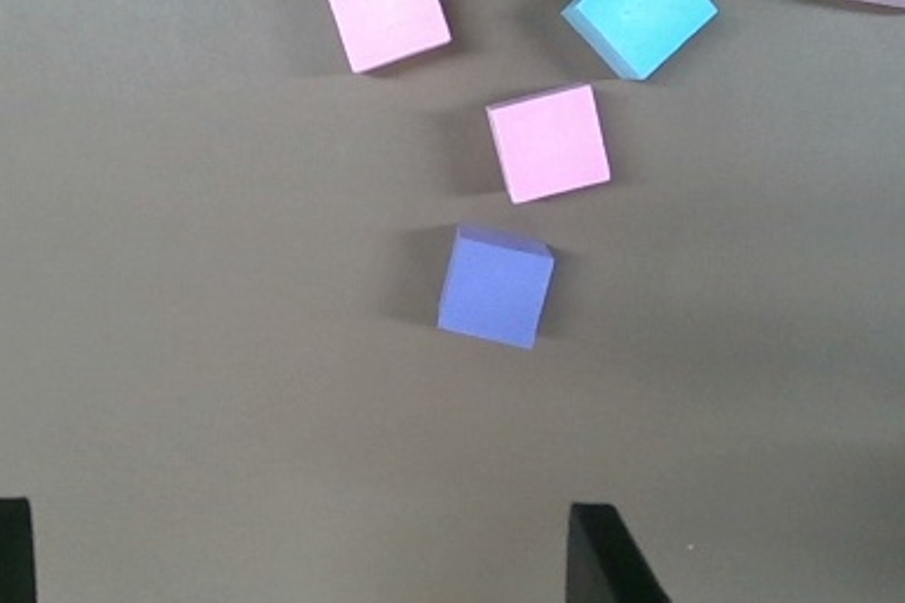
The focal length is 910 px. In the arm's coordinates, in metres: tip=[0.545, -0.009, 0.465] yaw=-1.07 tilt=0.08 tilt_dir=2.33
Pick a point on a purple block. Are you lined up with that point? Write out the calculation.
Purple block: at (383, 1)
Spot straight below the gripper: (396, 227)
Error right in the picture ≈ -0.003 m
Error up in the picture ≈ 0.146 m
Picture right, in the arm's axes = (cos(yaw), sin(yaw)) = (cos(-1.07), sin(-1.07)) = (0.480, -0.877)
Picture up, in the arm's axes = (-sin(yaw), cos(yaw)) = (0.877, 0.480)
Move = error right * picture right + error up * picture up = -0.003 * (0.480, -0.877) + 0.146 * (0.877, 0.480) = (0.127, 0.073) m
New position = tip + move = (0.545, -0.009) + (0.127, 0.073) = (0.672, 0.064) m
Length of the move = sqrt(0.127^2 + 0.073^2) = 0.146 m
Lined up (within 0.02 m)? 0.146 >= 0.02, so no
